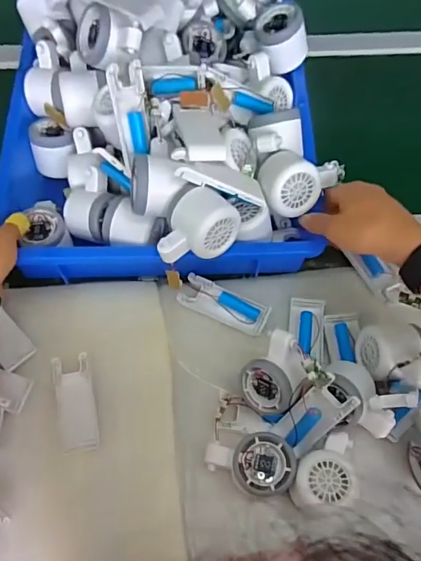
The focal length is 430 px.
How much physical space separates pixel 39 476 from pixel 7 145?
383 millimetres

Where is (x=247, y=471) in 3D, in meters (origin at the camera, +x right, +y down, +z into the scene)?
(0.034, 0.178, 0.373)

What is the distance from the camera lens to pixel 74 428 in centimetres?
42.1

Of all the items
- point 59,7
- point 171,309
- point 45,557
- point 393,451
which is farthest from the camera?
point 59,7

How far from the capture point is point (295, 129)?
50.8 cm

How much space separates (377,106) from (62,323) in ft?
3.315

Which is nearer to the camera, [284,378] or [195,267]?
[284,378]

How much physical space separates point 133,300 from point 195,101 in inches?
8.91

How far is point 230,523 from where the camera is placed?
1.279 feet

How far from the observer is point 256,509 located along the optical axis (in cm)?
39.5

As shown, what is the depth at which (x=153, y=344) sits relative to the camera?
0.475m

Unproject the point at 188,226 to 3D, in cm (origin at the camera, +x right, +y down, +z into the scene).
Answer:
(-2.1, -4.8, 42.2)

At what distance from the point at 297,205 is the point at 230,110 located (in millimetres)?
142

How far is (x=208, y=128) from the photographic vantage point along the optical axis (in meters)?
0.482

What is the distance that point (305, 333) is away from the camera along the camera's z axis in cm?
48.2

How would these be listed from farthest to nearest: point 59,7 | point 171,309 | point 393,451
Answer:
point 59,7 > point 171,309 > point 393,451

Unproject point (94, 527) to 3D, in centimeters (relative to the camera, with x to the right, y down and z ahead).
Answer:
(-11.0, 23.5, 37.5)

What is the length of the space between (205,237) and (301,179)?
0.123 meters

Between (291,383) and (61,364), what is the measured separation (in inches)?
9.59

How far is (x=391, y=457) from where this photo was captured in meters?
0.420

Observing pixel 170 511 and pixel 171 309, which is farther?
pixel 171 309

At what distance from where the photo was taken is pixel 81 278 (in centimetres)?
52.3

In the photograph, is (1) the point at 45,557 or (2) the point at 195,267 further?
(2) the point at 195,267
